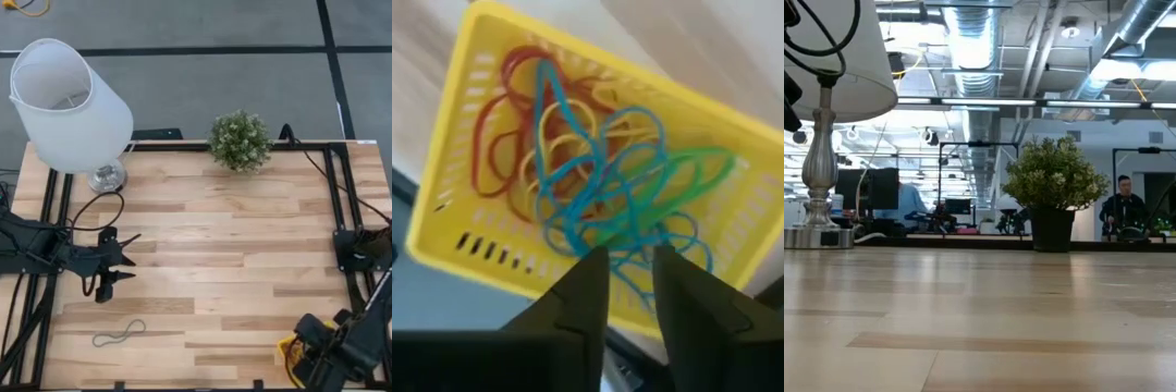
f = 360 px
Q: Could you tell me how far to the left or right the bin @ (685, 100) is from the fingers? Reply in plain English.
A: Measured sideways from the fingers, the position of the bin @ (685, 100) is 0.9 in right.
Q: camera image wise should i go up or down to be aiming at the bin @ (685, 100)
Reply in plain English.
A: To be aimed dead at the bin @ (685, 100), I should move in my camera view up.
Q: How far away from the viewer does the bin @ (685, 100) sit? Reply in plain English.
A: The bin @ (685, 100) appears at a camera distance of 5.3 in.
